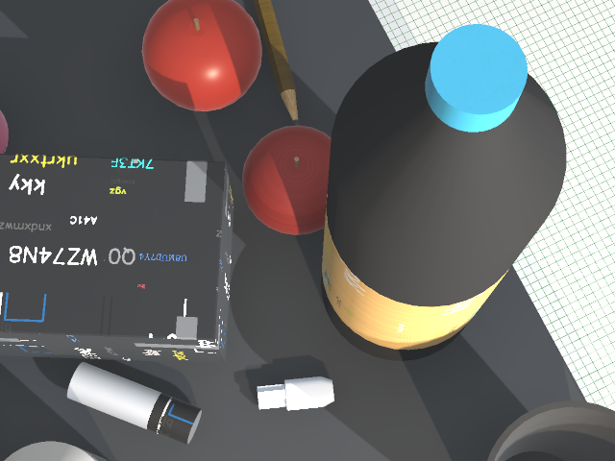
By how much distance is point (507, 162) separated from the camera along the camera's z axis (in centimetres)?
39.7

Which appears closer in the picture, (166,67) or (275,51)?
(166,67)

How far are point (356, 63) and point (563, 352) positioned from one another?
91.2 centimetres

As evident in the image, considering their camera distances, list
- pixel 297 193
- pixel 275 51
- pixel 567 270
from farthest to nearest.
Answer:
1. pixel 567 270
2. pixel 275 51
3. pixel 297 193

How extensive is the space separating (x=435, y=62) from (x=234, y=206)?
324 millimetres

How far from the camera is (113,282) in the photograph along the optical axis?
0.582 meters

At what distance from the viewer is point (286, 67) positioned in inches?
27.08

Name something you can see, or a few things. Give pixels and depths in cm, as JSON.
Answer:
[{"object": "plug", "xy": [297, 394], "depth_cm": 63.7}]

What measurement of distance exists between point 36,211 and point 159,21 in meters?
0.130

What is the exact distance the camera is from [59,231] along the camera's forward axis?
588 mm

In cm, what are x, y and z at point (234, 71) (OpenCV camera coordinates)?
(-4.0, -8.7, 64.4)

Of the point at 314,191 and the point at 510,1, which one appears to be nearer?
the point at 314,191

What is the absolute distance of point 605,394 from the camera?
150.7cm

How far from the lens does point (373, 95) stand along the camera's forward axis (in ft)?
1.381

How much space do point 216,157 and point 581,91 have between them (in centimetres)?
103.3

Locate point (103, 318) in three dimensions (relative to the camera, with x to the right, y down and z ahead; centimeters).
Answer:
(-10.0, 4.3, 57.7)

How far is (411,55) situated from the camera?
0.427 metres

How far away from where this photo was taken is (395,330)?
566mm
